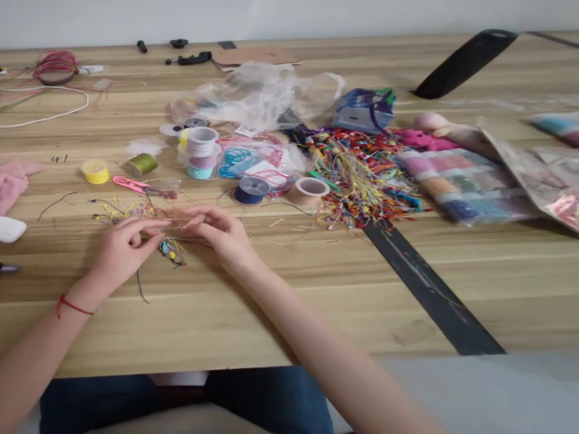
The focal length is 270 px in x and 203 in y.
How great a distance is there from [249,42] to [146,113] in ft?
2.108

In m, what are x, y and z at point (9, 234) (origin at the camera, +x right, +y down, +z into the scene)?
(-0.374, 0.050, 0.266)

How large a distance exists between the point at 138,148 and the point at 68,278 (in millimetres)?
343

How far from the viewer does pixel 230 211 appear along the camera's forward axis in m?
0.460

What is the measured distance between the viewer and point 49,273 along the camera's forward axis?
0.287 meters

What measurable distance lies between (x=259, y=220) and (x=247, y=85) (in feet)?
1.177

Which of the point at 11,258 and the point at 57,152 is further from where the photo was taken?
the point at 57,152

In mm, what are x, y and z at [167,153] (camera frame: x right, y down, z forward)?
(-209, -159, 478)

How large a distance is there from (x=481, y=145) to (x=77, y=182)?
30.88 inches

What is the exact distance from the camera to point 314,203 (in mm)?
529

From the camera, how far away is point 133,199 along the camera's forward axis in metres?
0.396

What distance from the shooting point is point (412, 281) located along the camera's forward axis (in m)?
0.507

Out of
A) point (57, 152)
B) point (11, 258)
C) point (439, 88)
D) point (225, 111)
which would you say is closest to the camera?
point (11, 258)

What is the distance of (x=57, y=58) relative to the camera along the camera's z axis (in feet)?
1.687

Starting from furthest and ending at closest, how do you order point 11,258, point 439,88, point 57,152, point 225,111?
point 439,88
point 225,111
point 57,152
point 11,258

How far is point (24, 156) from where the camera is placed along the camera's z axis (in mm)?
348

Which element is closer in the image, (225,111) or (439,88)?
(225,111)

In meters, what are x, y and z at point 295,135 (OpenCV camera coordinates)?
(0.021, -0.225, 0.626)

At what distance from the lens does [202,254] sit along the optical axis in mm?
391

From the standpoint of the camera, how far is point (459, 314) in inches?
19.68

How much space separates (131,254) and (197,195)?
0.630 feet

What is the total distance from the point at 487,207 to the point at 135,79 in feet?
2.648

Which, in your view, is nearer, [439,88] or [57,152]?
[57,152]
